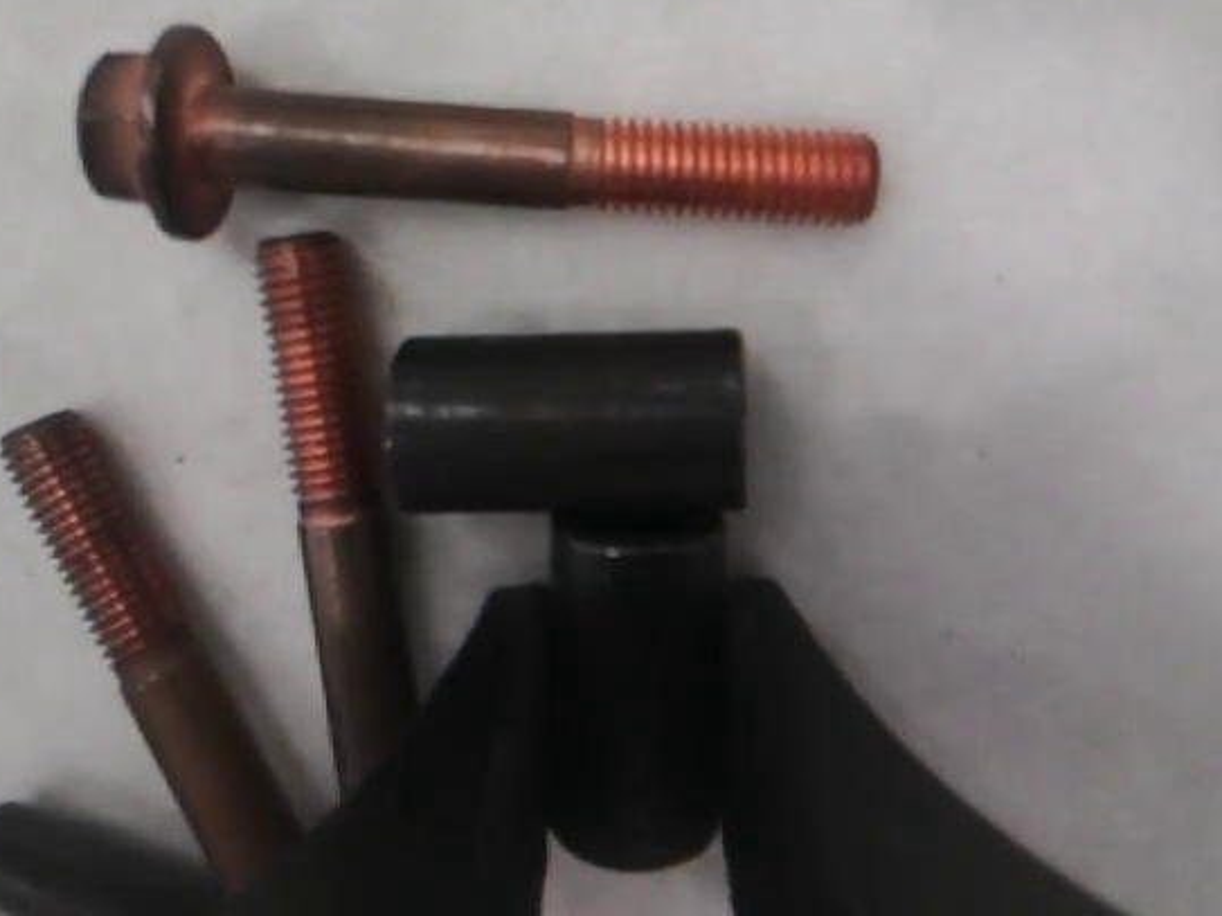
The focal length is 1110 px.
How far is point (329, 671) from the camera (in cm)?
11.4
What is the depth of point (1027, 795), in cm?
12.4
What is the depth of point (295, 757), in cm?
12.9
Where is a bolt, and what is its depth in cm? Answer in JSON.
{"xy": [482, 151], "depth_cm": 10.5}
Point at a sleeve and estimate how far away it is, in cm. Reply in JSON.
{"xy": [638, 701], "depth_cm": 10.1}
